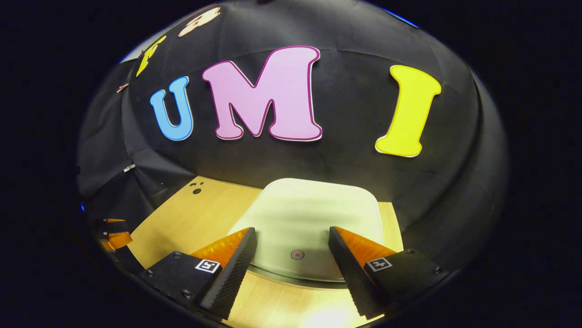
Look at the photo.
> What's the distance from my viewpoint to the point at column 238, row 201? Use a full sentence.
The camera is separated from the point at column 238, row 201 by 63.2 cm.
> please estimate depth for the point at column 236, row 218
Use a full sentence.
The estimated depth of the point at column 236, row 218 from the camera is 53.1 cm.
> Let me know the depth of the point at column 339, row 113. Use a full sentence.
In camera coordinates, the point at column 339, row 113 has a depth of 32.9 cm.
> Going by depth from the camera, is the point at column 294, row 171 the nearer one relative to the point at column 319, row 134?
no
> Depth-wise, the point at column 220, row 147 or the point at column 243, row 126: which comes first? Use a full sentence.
Comparing how far the point at column 220, row 147 and the point at column 243, row 126 are from the camera, the nearer is the point at column 243, row 126.
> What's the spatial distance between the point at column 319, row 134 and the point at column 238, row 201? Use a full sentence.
Taking depth into account, the point at column 319, row 134 and the point at column 238, row 201 are 48.8 cm apart.
